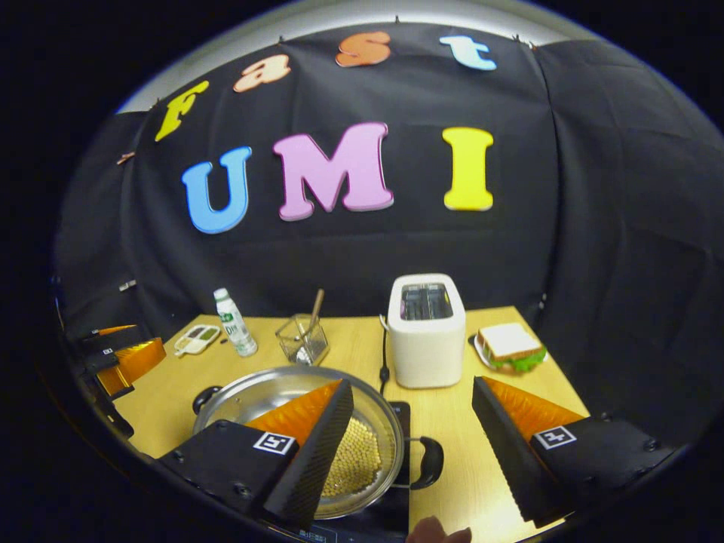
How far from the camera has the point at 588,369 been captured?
0.54 meters

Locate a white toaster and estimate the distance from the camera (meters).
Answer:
(426, 332), 0.349 meters

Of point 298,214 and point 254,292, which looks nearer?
point 298,214

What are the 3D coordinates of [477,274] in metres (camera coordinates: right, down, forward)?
(0.397, 0.009, 0.771)

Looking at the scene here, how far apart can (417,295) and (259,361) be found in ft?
1.47

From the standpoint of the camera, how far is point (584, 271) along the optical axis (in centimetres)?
58.2

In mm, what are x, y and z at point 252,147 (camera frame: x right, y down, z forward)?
(-408, -480, 683)

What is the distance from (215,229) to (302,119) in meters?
0.52

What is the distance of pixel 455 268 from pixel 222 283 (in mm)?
864

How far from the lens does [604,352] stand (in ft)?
1.58

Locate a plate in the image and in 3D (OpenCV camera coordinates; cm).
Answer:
(486, 357), at (24.7, 20.4, 42.3)

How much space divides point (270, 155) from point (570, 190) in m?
1.05

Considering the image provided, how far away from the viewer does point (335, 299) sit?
853 mm

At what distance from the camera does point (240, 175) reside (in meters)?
0.72

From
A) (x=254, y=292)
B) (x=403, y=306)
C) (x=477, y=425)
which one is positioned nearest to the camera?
(x=477, y=425)

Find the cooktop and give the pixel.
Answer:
[401,414]

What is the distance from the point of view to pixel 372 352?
55.1cm

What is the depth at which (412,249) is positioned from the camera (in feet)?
2.51

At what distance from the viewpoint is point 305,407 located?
0.11 metres

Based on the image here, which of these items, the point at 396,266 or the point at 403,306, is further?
the point at 396,266
